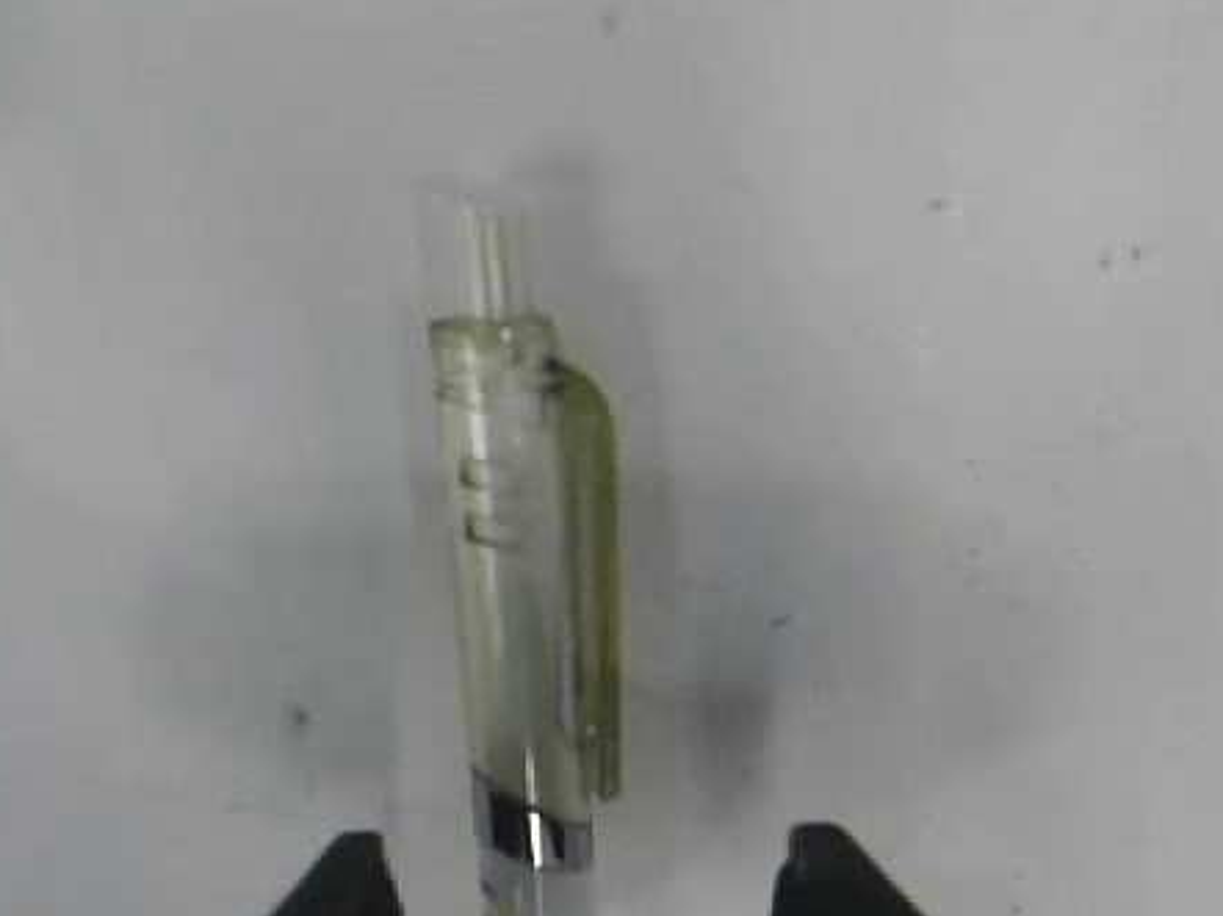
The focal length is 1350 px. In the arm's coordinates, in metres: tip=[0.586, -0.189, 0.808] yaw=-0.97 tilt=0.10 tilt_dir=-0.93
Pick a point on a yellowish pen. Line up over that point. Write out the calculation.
Yellowish pen: at (527, 803)
Going straight down, the gripper lands at: (567, 815)
Gap right in the picture ≈ -0.004 m
Gap up in the picture ≈ 0.001 m
Picture right, in the arm's axes = (cos(yaw), sin(yaw)) = (cos(-0.97), sin(-0.97)) = (0.565, -0.825)
Picture up, in the arm's axes = (-sin(yaw), cos(yaw)) = (0.825, 0.565)
Move = gap right × picture right + gap up × picture up = -0.004 × (0.565, -0.825) + 0.001 × (0.825, 0.565) = (-0.001, 0.004) m
New position = tip + move = (0.586, -0.189) + (-0.001, 0.004) = (0.585, -0.185) m
Distance to move = √((-0.001)² + 0.004²) = 0.004 m
Lined up already (within 0.02 m)? 0.004 < 0.02, so yes
